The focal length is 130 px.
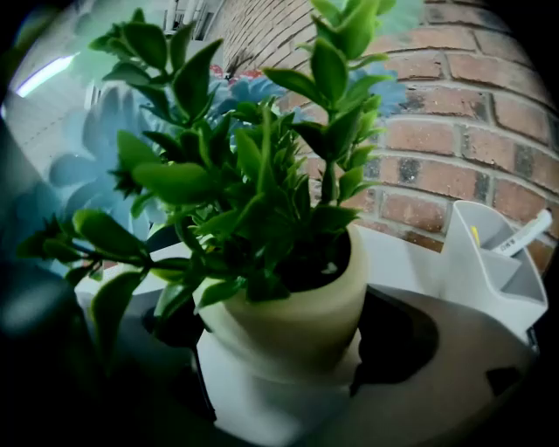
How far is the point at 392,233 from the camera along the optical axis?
0.193m

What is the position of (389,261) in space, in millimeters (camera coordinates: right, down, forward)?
(148, 55, 143)

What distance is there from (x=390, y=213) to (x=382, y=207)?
19 mm

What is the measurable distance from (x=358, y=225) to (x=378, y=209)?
2.06 inches

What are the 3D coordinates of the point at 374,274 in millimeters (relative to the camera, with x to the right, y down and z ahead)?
(112, 64, 131)

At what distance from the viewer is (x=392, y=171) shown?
167 millimetres

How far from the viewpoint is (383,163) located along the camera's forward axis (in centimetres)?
17.4

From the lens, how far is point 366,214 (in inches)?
8.86

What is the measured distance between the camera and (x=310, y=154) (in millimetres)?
283

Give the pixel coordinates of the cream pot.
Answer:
(297,305)

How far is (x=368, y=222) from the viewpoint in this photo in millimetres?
226

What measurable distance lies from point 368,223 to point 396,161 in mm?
121

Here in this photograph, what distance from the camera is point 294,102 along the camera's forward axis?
257 millimetres

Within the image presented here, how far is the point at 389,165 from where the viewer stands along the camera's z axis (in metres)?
0.168
